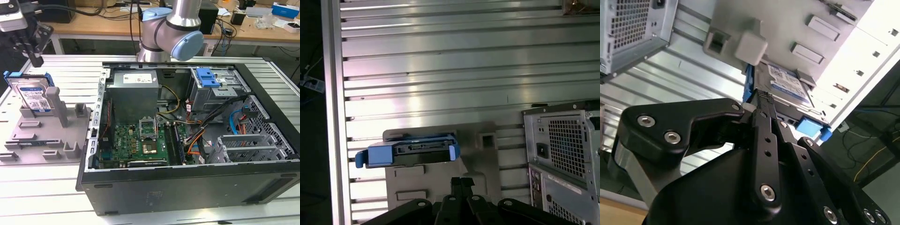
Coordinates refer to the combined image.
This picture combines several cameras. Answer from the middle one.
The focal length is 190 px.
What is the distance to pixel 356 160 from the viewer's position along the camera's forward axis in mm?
198

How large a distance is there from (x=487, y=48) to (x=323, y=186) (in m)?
1.309

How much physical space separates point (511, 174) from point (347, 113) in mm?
344

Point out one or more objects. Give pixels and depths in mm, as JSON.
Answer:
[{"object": "disk", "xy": [411, 151], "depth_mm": 210}]

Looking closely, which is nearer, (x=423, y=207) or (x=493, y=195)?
(x=423, y=207)

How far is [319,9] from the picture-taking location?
1.202m

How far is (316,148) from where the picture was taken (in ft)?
3.805

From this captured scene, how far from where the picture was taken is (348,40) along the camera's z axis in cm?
37.4

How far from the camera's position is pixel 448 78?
1.224 feet

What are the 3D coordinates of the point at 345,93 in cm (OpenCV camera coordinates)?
(-20.5, -4.2, 36.6)

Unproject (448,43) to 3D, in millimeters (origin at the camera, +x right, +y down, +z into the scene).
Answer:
(-1, -143, 376)

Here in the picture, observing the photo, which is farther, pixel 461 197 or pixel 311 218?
pixel 311 218

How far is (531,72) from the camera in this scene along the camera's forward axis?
1.236 feet

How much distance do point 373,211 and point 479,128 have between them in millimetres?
261

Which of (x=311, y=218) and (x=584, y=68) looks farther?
(x=311, y=218)

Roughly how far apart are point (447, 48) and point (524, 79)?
0.553 feet

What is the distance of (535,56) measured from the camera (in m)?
0.378

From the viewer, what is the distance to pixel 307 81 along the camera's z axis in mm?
1156
